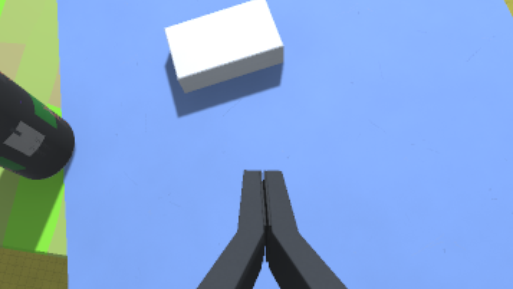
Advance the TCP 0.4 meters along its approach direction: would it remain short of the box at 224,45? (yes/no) no
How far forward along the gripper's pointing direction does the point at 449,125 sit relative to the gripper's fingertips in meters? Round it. 0.17 meters
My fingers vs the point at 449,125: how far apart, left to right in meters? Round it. right by 0.15 meters
